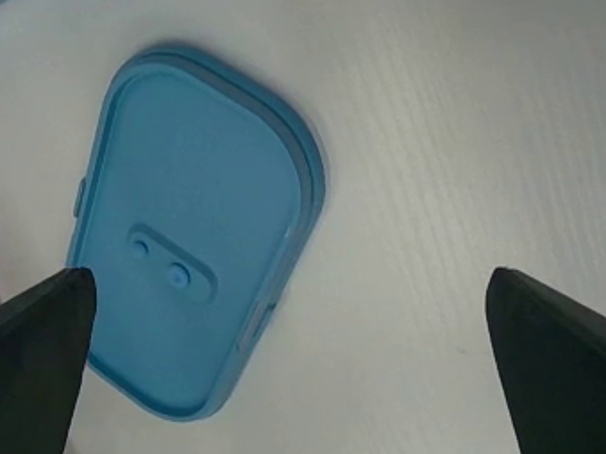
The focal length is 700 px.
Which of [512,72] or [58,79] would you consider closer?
[512,72]

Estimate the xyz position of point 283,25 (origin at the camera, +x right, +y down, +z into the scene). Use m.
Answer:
(-0.007, -0.071, 0.243)

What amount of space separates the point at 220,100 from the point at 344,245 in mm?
72

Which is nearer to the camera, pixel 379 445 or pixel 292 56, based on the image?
pixel 292 56

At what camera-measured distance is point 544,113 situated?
216 mm

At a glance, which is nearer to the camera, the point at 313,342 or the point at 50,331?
the point at 50,331

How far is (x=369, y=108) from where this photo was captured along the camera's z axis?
0.242 metres

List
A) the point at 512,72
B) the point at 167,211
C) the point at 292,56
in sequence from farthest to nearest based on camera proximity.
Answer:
the point at 167,211, the point at 292,56, the point at 512,72

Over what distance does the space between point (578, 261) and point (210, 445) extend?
0.702 feet

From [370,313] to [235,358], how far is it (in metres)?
0.070

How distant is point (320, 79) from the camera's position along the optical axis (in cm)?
24.5

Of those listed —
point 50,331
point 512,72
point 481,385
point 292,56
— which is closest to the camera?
point 50,331

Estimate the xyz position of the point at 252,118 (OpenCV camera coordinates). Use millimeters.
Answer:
(-18, -40, 254)

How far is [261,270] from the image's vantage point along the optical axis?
0.286m

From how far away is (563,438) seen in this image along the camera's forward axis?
110 millimetres

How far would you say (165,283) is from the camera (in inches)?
12.36

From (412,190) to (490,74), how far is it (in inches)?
1.99

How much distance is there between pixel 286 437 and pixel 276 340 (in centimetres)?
5.5

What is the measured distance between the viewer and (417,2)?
219 mm

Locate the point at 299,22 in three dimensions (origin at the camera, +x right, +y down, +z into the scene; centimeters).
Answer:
(-0.1, -7.1, 23.9)

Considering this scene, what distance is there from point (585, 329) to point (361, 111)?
0.493ft

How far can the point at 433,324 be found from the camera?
0.269 metres

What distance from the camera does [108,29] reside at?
27.7cm
